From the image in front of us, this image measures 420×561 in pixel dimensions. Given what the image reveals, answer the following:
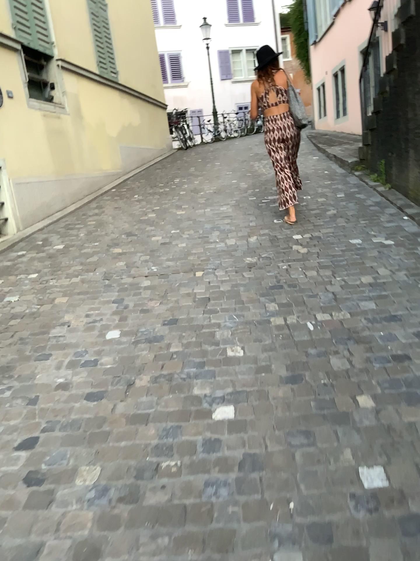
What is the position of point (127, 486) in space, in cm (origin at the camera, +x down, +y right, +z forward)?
(77, -30, 170)

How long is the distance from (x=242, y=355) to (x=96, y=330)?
963 mm

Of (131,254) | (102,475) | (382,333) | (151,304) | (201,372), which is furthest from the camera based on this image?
(131,254)

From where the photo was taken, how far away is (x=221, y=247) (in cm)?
417

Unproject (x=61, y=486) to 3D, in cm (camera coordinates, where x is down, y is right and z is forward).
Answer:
(78, -55, 173)

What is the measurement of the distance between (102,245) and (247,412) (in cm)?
298

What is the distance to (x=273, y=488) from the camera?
1.63 m

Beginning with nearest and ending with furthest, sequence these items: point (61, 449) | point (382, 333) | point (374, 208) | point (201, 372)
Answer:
point (61, 449)
point (201, 372)
point (382, 333)
point (374, 208)

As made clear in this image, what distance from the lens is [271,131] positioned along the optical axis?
15.0 ft

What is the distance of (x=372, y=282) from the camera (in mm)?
3125

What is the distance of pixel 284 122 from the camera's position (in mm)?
4539

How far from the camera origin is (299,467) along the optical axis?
1713mm

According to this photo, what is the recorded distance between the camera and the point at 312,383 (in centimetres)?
218

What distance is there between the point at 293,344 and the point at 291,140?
272 centimetres

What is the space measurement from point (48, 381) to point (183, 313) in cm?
95

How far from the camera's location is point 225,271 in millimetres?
3609

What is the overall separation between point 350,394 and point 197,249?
7.72ft

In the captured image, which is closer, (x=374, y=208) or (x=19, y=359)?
(x=19, y=359)

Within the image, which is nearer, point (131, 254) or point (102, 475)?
point (102, 475)

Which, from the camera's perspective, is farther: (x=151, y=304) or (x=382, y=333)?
(x=151, y=304)

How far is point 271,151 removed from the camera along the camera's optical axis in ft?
15.2

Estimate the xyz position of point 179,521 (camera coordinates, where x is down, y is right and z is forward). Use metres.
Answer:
(0.81, -0.10, 1.54)

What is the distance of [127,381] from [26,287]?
5.85 ft
